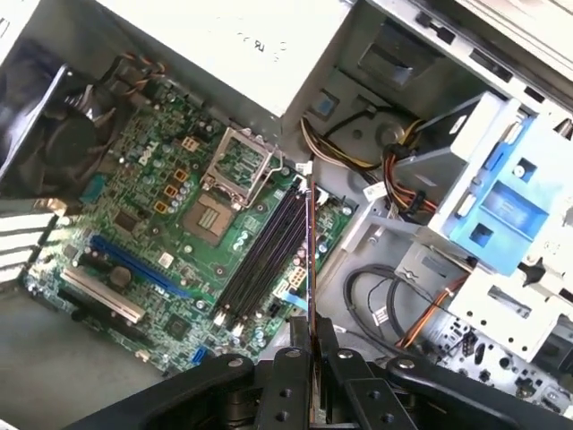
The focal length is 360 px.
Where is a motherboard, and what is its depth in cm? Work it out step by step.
Location: (177, 259)
Edges: (131, 350), (257, 137)
Apparent size = √((257 - 131)² + (350 - 137)²) = 247 px
True size ≈ 24.8 cm
Depth = focal length × true size / apparent size = 360 × 24.8 / 247 = 36.1 cm
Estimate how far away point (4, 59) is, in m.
0.185
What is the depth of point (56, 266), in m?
0.350
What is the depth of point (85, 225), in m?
0.348
